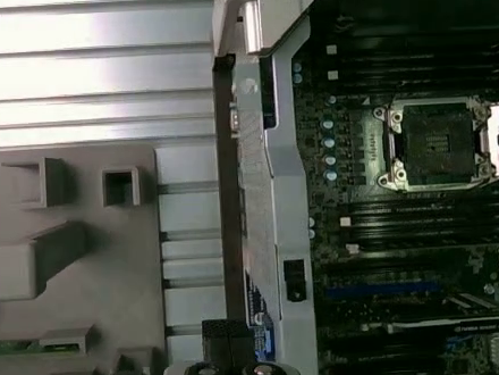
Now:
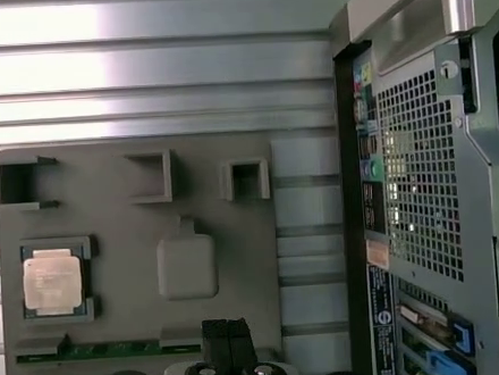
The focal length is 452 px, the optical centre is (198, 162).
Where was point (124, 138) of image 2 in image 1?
[16, 146]
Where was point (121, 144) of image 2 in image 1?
[11, 153]
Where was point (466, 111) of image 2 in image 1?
[266, 126]
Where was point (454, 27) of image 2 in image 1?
[250, 48]
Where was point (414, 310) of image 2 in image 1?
hidden
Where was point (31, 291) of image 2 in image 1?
out of view
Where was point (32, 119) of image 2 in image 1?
out of view
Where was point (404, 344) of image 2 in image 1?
hidden
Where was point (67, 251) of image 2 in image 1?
out of view
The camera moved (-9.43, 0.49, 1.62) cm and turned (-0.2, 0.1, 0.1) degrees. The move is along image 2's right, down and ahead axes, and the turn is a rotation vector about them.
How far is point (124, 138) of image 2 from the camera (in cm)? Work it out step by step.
In image 1: (16, 146)
Lens distortion: small
With the camera's turn undone = (16, 146) rotated by (0.2, -0.1, -0.1) degrees = (15, 145)
Disparity in x = 15 - 124 = -109 px
Pixels from centre = 15 - 198 = -183 px
Depth = (focal length × move right - pixels from centre × move ahead) / disparity = (452 × (-9.43) - (-183) × 1.62) / (-109) = (-4262.36 - (-296.46)) / (-109) = -3965.9 / (-109) = 36.4 cm
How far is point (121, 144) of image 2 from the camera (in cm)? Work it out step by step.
In image 1: (11, 153)
Lens distortion: small
With the camera's turn undone = (11, 153) rotated by (0.2, -0.1, -0.1) degrees = (10, 152)
Disparity in x = 10 - 121 = -111 px
Pixels from centre = 10 - 198 = -188 px
Depth = (focal length × move right - pixels from centre × move ahead) / disparity = (452 × (-9.43) - (-188) × 1.62) / (-111) = (-4262.36 - (-304.56)) / (-111) = -3957.8 / (-111) = 35.7 cm
